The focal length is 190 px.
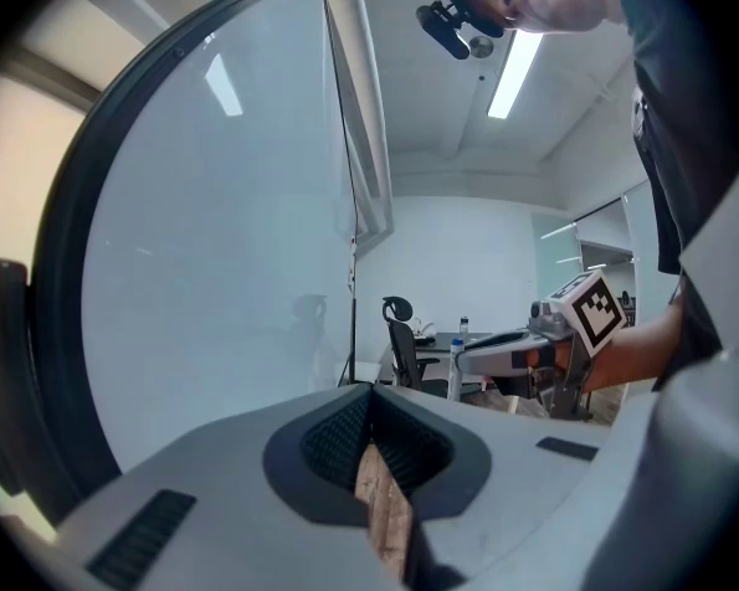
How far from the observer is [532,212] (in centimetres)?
196.1

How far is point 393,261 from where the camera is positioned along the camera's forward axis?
223.7 cm

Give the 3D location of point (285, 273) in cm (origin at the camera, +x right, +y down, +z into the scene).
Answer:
(-10.6, -2.7, 22.2)

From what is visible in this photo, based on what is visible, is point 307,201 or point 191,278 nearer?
point 191,278

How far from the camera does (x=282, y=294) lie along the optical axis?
0.715 feet

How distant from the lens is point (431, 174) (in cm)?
220.5

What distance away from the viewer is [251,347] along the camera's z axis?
0.151 m

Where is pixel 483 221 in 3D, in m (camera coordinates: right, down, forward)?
(1.442, -0.929, 2.070)

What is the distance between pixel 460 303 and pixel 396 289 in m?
0.766

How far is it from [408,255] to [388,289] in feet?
1.596

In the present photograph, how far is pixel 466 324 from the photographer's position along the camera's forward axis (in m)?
1.562

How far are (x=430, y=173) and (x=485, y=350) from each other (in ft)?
9.009

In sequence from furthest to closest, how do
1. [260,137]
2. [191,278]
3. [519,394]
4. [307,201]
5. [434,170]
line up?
1. [434,170]
2. [307,201]
3. [519,394]
4. [260,137]
5. [191,278]

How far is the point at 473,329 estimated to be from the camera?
6.696 ft

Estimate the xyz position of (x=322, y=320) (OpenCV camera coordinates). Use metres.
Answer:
(-0.113, 0.061, 0.439)

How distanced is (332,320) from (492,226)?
7.939 feet

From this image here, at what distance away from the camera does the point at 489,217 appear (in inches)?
80.99

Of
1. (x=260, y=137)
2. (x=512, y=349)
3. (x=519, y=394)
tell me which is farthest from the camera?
(x=519, y=394)

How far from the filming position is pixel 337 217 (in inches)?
22.27

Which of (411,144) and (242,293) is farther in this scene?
(411,144)

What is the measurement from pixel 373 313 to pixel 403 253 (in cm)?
80.6

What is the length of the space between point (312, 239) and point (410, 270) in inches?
77.42

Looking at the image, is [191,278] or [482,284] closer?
[191,278]
